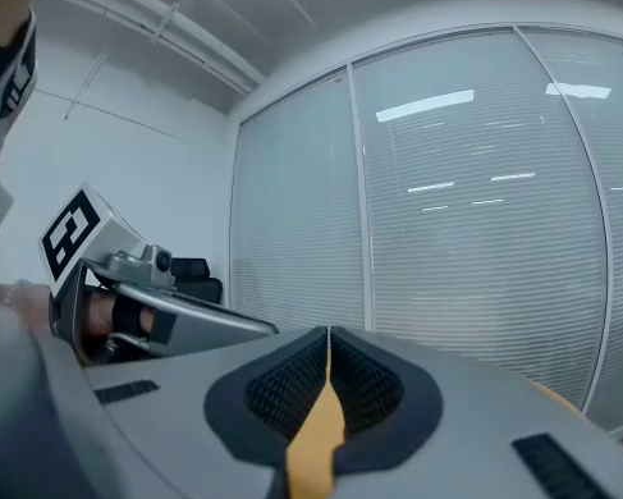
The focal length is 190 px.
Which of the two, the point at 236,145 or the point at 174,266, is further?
the point at 236,145

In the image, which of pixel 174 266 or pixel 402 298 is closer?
pixel 402 298

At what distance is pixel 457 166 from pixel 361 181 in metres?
0.44

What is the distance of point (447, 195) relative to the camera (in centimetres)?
67.0

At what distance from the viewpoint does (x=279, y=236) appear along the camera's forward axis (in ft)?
3.89

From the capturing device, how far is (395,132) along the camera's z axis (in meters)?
0.78

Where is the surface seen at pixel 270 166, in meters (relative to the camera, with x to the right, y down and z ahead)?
(-0.290, -0.564, 1.249)

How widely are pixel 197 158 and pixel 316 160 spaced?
1157mm

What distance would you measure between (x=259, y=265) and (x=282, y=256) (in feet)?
0.71

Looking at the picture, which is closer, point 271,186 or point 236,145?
point 271,186

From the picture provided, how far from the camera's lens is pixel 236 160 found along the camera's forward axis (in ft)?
4.90

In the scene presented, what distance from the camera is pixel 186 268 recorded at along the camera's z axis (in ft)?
4.39

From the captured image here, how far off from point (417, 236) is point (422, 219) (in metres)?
0.07

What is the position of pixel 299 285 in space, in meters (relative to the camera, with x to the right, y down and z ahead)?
(-0.066, 0.207, 1.094)

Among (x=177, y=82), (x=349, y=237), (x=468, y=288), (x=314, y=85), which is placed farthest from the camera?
(x=177, y=82)

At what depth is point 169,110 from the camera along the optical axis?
4.042 feet

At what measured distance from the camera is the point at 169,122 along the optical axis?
1249 millimetres

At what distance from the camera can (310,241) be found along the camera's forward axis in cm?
105.8

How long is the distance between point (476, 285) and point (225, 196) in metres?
1.74

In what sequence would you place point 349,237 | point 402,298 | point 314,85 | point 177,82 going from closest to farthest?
point 402,298 < point 349,237 < point 314,85 < point 177,82

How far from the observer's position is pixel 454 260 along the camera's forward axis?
661 mm

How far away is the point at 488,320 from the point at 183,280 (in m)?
1.79

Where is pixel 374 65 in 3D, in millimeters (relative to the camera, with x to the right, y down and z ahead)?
(357, -1089, 816)
